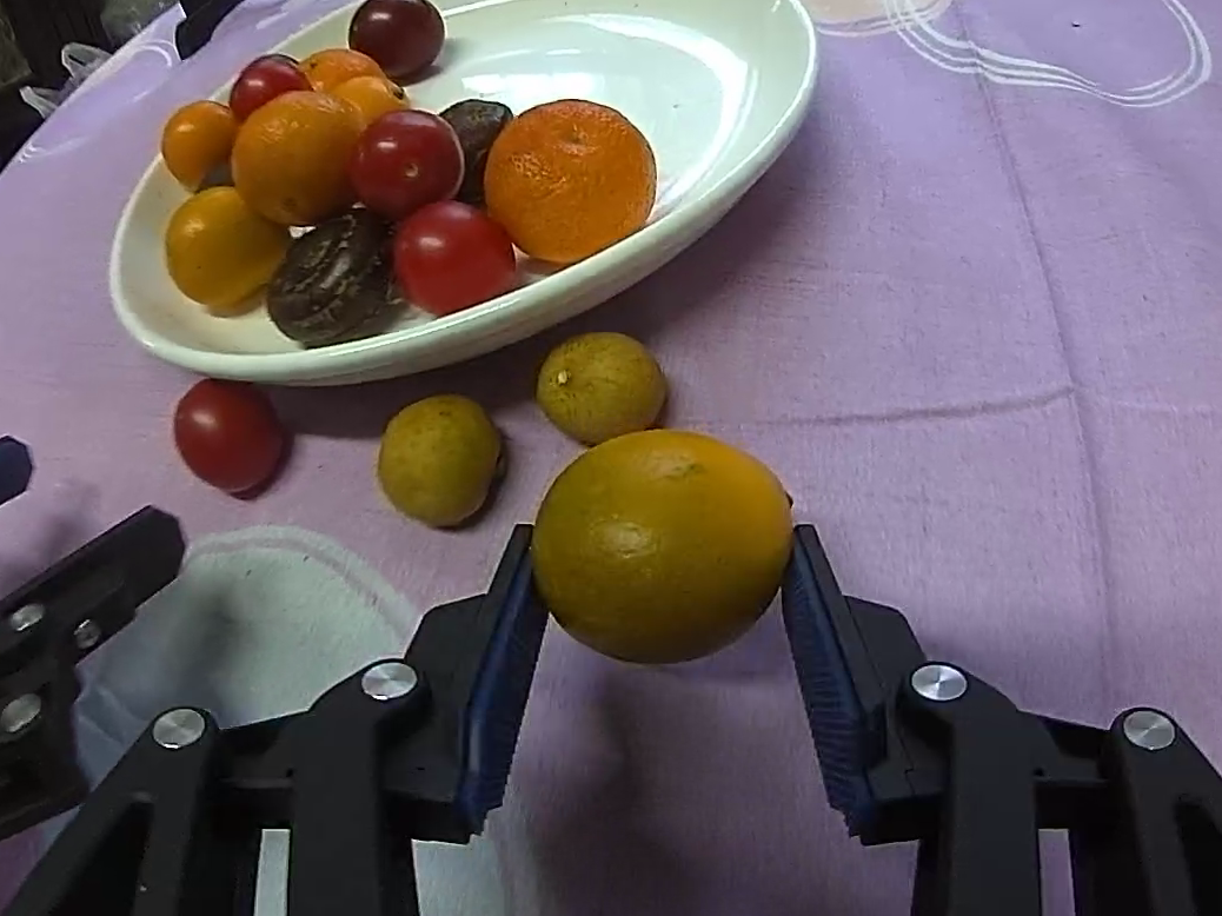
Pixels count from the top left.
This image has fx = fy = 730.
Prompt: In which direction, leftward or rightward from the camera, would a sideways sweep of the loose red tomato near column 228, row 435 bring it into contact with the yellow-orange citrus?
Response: rightward

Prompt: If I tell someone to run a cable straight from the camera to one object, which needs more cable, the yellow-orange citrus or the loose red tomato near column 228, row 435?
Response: the loose red tomato

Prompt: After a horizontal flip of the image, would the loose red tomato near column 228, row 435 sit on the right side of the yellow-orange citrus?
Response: yes

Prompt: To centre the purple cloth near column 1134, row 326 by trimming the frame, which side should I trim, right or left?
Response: left

